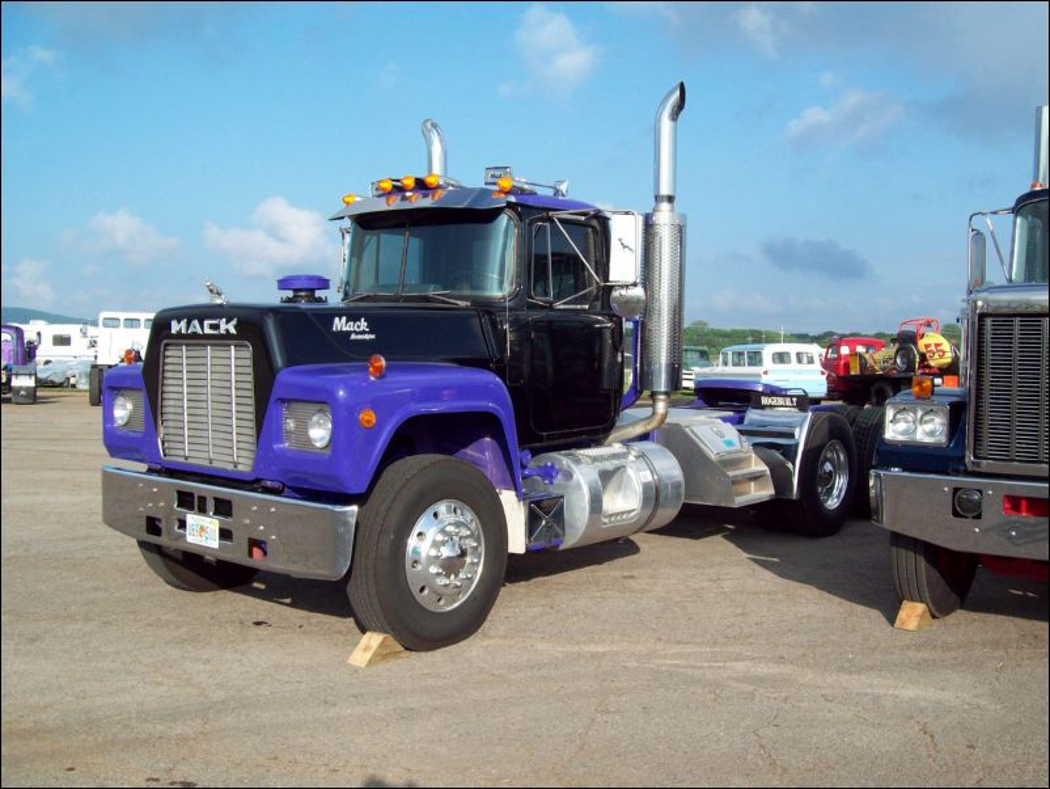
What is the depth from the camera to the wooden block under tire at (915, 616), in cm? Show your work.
Edge pixels: (895, 618), (932, 618)
Physical size across the view ≈ 21.4 cm
Size in the image = 932 − 895 = 37 px
Focal length ≈ 1020 px
Depth = focal length × physical size / size in the image = 1020 × 21.4 / 37 = 589.9 cm
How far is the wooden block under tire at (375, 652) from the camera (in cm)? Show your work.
Edge pixels: (346, 662), (399, 644)
Physical size across the view ≈ 29.6 cm
Size in the image = √((399 − 346)² + (662 − 644)²) = 56 px
Depth = focal length × physical size / size in the image = 1020 × 29.6 / 56 = 539.1 cm
